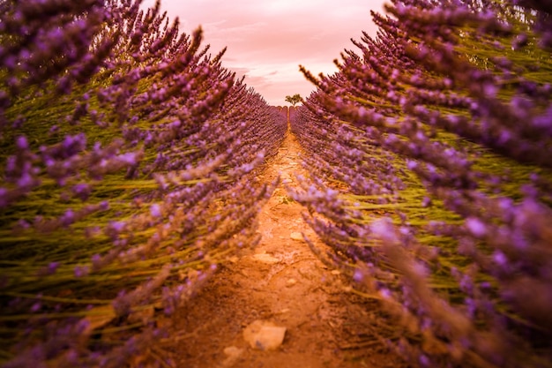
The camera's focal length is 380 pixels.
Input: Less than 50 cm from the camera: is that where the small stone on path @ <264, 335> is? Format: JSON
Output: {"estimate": false}
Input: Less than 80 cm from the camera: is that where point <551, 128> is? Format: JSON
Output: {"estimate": true}
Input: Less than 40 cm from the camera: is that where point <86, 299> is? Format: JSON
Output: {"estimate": false}
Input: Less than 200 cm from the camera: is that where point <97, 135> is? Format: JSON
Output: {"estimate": true}
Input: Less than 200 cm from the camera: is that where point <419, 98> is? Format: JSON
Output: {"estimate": true}
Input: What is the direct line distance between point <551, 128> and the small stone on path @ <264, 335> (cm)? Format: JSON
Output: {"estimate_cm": 69.8}
